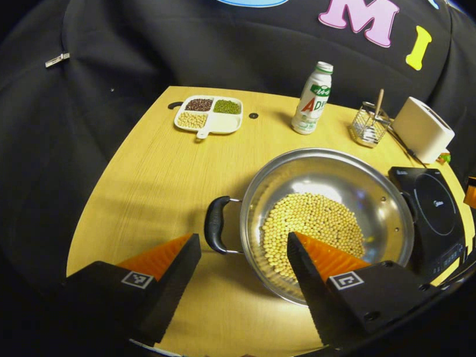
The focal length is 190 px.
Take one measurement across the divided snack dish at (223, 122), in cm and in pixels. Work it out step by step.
Real size ≈ 16.0 cm
Edges: (176, 114), (241, 120)
Apparent size = sqrt((241 - 176)^2 + (120 - 114)^2) = 65 px
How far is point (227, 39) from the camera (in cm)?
50.6
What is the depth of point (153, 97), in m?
0.603
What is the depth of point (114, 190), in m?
0.262
